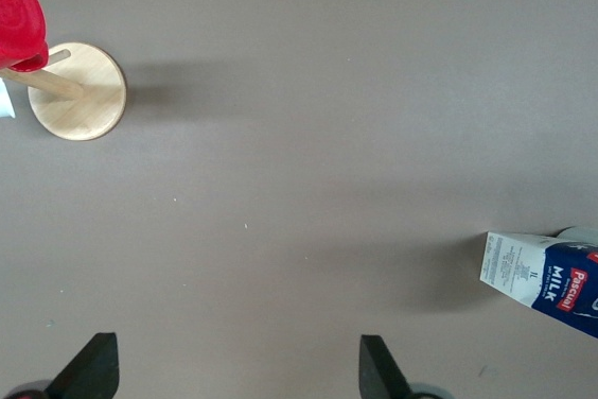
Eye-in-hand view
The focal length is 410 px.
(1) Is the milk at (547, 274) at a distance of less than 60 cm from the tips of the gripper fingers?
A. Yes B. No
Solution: A.
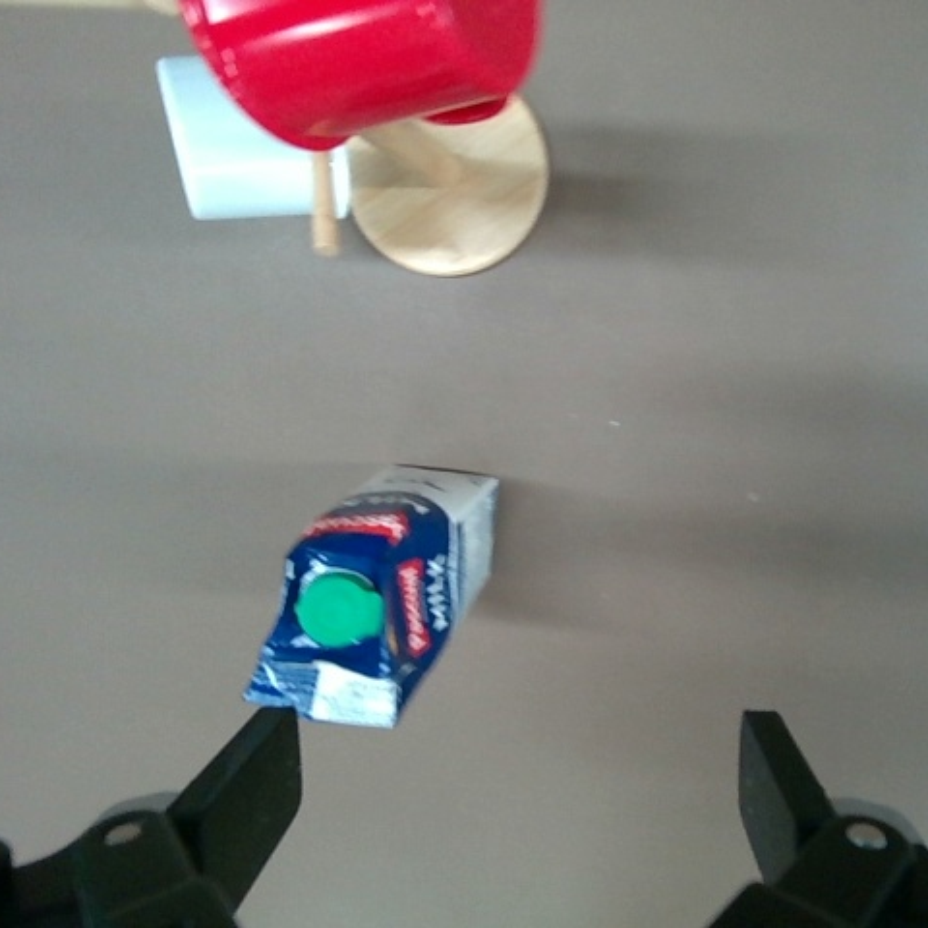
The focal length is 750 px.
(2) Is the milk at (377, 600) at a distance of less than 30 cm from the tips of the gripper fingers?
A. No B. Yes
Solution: B.
